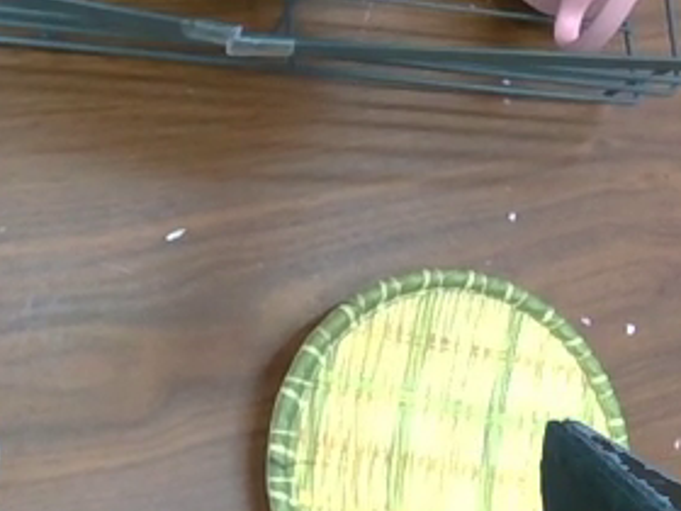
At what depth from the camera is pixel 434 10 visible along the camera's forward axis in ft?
1.627

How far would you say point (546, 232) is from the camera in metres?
0.490

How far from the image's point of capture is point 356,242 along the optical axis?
17.68 inches

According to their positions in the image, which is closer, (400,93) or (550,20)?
(400,93)

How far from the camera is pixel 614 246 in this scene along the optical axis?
0.503 metres

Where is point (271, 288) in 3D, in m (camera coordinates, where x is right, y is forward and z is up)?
(-0.032, 0.428, -0.015)

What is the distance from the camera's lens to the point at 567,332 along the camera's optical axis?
1.482ft

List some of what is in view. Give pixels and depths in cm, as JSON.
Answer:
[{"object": "rack", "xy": [249, 45], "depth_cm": 34.5}]

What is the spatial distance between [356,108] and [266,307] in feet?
0.366

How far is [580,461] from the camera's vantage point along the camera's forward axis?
0.130 metres

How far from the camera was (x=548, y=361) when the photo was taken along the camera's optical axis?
0.452 metres

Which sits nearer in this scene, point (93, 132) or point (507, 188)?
point (93, 132)

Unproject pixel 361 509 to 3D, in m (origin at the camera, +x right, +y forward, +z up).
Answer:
(0.009, 0.407, -0.110)

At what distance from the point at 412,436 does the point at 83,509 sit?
0.479 ft

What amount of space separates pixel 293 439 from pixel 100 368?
8.6 cm

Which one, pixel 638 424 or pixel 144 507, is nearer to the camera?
pixel 144 507

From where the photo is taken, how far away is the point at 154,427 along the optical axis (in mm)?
394

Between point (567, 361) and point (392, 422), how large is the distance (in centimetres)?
9.3
